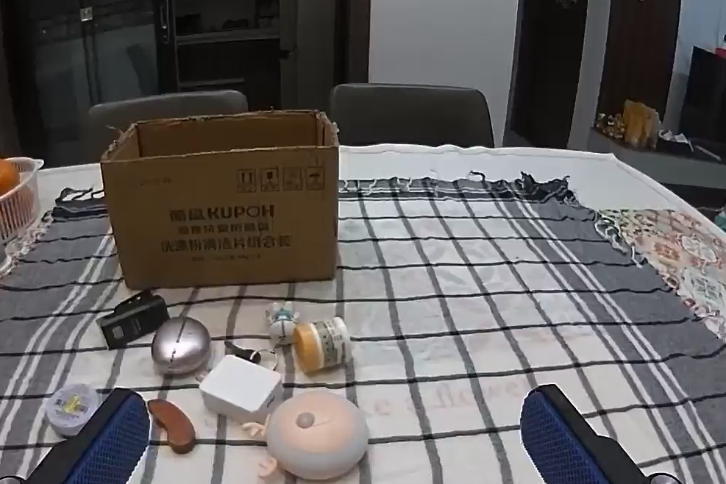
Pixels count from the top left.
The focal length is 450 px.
Which direction, left or right, is a sideways-moving arm going if it passes over the small black flashlight at (130, 319) before the little jar at (321, 342)? Return JSON. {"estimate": "right"}
Would it be false to say the little jar at (321, 342) is to the right of the brown wooden comb at (171, 425) from the camera's view? Return JSON. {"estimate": "no"}
Which side of the frame, left or right, is free of the cardboard box at (221, 208)? Return JSON. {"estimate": "right"}
